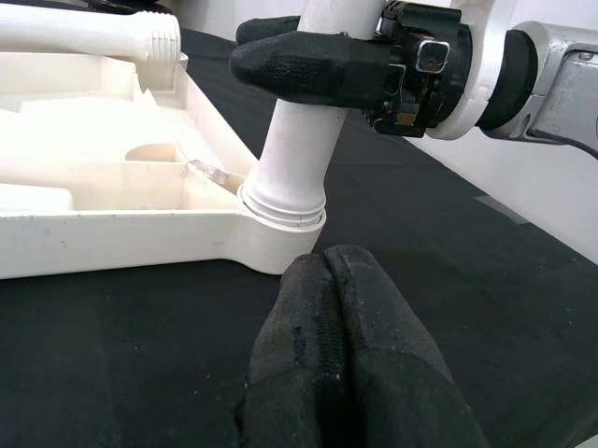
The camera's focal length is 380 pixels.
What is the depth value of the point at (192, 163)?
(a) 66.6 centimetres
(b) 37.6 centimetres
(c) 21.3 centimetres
(c) 21.3 centimetres
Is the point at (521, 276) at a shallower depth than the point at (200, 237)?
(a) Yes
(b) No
(b) No
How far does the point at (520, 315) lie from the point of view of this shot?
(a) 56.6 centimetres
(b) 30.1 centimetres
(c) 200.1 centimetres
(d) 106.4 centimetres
(b) 30.1 centimetres
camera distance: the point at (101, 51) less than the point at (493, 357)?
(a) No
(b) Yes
(a) No
